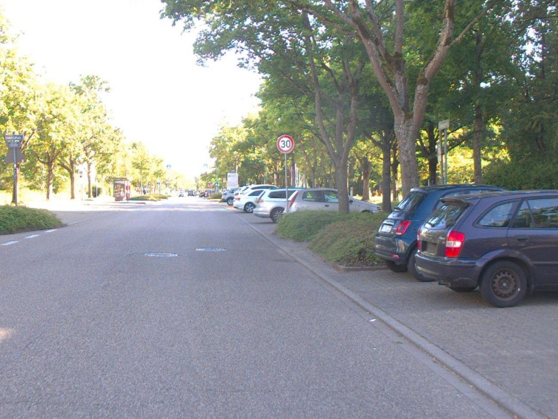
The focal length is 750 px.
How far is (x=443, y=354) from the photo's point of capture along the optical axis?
7239 millimetres

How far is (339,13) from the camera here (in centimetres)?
1586

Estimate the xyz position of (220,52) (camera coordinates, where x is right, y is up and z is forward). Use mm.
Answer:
(-1799, 4599, 22953)

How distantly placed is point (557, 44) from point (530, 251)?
68.3 feet

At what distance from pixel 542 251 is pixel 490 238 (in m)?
0.67

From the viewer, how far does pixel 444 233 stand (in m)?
9.97

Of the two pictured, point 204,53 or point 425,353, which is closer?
point 425,353

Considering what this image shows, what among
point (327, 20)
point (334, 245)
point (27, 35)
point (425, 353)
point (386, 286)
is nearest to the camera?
point (425, 353)

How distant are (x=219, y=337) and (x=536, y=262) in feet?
14.3

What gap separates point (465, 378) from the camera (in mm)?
6498

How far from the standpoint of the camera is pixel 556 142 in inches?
1160

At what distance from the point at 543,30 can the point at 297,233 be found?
1585cm

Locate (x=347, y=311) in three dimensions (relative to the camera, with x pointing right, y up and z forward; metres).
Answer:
(0.87, -1.25, 9.80)

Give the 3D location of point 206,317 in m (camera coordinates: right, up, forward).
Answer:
(-0.87, -1.23, 9.03)

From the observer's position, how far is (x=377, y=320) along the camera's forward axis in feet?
30.5

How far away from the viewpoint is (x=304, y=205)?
92.2 ft

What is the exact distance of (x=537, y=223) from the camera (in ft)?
36.0

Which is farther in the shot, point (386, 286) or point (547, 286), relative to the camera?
point (386, 286)

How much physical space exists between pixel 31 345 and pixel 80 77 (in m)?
54.2

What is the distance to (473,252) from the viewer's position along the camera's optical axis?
9.68 m

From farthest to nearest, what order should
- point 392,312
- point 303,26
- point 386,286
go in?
point 303,26
point 386,286
point 392,312

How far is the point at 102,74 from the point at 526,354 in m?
55.8
